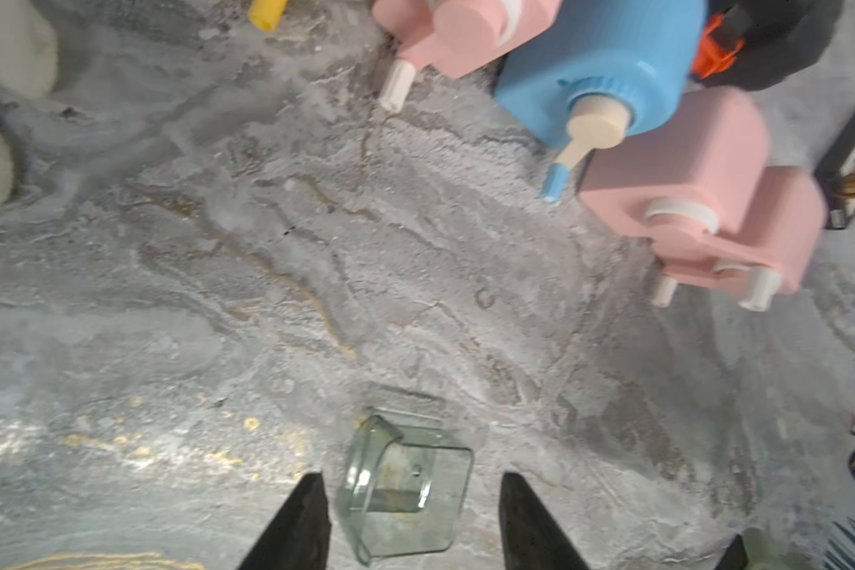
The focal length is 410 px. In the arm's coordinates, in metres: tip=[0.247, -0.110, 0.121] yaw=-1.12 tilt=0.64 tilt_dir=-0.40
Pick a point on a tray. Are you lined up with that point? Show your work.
Tray: pixel (401, 500)
Going straight down, the gripper lands at: (298, 369)
Gap right in the image ≈ 0.054 m
Gap up in the image ≈ -0.077 m
Image right, in the arm's axes = (cos(yaw), sin(yaw)) = (cos(-1.12), sin(-1.12)) = (0.436, -0.900)
Image up, in the arm's axes = (-sin(yaw), cos(yaw)) = (0.900, 0.436)
Move = gap right * image right + gap up * image up = 0.054 * (0.436, -0.900) + (-0.077) * (0.900, 0.436) = (-0.046, -0.082) m
New position = tip + move = (0.247, -0.110) + (-0.046, -0.082) = (0.201, -0.192) m
Length of the move = sqrt((-0.046)^2 + (-0.082)^2) = 0.094 m
Lined up (within 0.02 m)? 0.094 >= 0.02, so no
